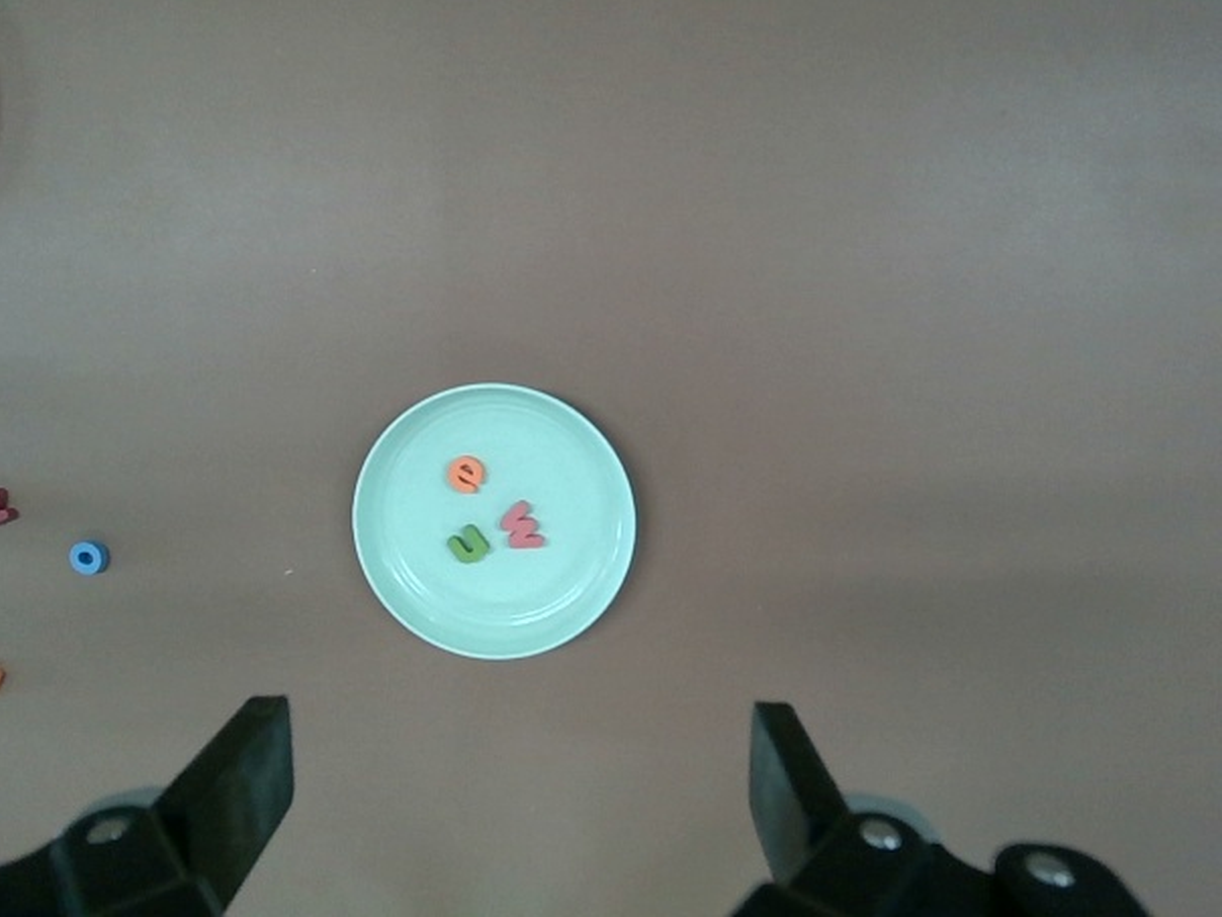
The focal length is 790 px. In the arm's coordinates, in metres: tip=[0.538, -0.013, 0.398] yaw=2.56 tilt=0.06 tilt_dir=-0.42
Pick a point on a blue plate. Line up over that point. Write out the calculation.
Blue plate: pixel (504, 604)
Where the gripper would land: (592, 450)
Gap right in the image ≈ -0.067 m
Gap up in the image ≈ -0.117 m
Image right, in the arm's axes = (cos(yaw), sin(yaw)) = (cos(2.56), sin(2.56)) = (-0.836, 0.549)
Image up, in the arm's axes = (-sin(yaw), cos(yaw)) = (-0.549, -0.836)
Move = gap right * image right + gap up * image up = -0.067 * (-0.836, 0.549) + (-0.117) * (-0.549, -0.836) = (0.120, 0.061) m
New position = tip + move = (0.538, -0.013) + (0.120, 0.061) = (0.658, 0.048) m
Length of the move = sqrt(0.120^2 + 0.061^2) = 0.135 m
Lined up already (within 0.02 m)? 0.135 >= 0.02, so no
